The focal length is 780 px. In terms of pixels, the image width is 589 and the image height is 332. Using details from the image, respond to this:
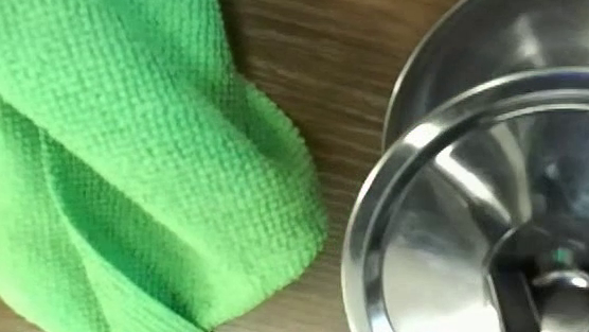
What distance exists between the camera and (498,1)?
0.194 m

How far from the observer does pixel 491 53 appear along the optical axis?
0.199 metres

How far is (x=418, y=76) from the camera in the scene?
20.4 cm

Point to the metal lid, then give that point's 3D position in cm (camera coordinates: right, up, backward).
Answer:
[429, 252], at (3.2, -2.0, -18.0)

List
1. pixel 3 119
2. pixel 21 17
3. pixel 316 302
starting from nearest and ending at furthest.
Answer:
pixel 21 17 → pixel 3 119 → pixel 316 302

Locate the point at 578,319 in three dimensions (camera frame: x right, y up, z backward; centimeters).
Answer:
(6.0, -3.3, -15.6)

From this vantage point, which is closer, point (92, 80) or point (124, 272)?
point (92, 80)

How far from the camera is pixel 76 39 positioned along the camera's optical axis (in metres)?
0.186

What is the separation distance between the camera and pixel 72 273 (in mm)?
224

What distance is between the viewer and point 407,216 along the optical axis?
0.180m

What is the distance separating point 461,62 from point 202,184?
0.237 feet

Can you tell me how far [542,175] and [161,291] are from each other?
119 mm

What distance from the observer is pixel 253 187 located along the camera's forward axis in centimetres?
19.2

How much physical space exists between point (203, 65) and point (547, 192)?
0.095m

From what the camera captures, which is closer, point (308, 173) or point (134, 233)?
point (308, 173)

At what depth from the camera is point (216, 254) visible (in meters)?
0.201

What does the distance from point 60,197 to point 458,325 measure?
0.108 m

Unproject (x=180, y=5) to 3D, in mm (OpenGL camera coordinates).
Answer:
(-27, 39, -205)
